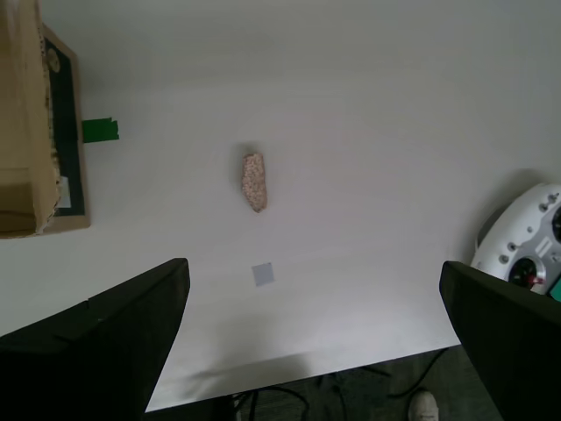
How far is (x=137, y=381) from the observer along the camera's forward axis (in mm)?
77

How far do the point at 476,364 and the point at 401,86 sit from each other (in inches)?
15.93

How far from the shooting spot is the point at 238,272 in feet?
1.317

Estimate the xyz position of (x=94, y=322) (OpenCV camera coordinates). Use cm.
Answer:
(-3.7, 2.0, 6.4)

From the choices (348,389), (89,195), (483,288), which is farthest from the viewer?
(348,389)

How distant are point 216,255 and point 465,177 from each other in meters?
0.336

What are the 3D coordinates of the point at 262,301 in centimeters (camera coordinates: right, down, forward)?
(-3.0, 10.3, 40.7)

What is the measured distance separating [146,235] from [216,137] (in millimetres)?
136

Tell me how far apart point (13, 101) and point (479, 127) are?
0.549 m

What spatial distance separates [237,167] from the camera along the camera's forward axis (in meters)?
0.396

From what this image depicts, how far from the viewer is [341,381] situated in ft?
4.158

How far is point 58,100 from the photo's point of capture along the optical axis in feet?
1.039

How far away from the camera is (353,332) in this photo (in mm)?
426

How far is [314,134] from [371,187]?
96 millimetres

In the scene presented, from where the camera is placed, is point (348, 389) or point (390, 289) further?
point (348, 389)

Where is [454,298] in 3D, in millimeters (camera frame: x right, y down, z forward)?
(48, 24, 98)

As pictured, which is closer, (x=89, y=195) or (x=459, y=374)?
(x=89, y=195)

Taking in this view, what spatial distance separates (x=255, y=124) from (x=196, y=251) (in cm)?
16.3

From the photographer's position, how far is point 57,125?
12.24 inches

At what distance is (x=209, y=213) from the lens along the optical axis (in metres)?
0.393

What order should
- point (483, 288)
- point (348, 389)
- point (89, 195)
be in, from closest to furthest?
point (483, 288)
point (89, 195)
point (348, 389)

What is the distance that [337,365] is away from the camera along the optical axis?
16.74 inches
